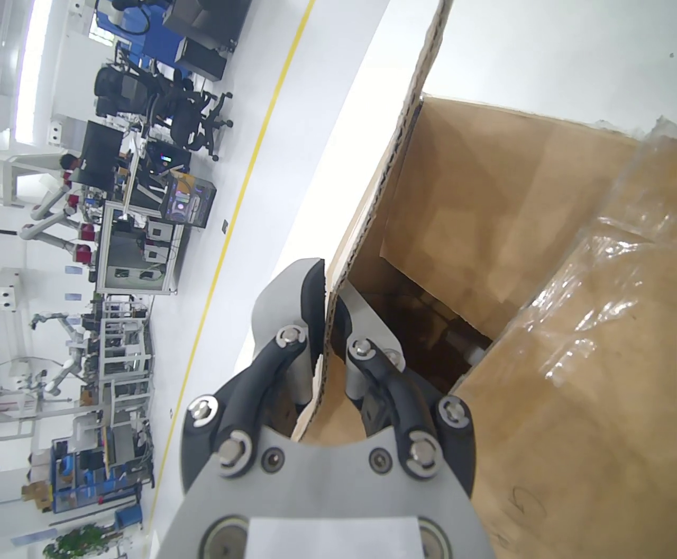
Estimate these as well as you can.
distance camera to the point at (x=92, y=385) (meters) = 3.9
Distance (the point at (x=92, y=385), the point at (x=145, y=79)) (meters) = 4.6
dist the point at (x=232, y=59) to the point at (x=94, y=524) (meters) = 7.3
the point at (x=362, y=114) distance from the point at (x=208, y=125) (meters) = 2.8
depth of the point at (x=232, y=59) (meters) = 2.6
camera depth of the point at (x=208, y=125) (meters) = 2.5
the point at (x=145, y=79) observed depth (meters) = 2.2
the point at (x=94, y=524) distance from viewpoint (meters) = 3.7
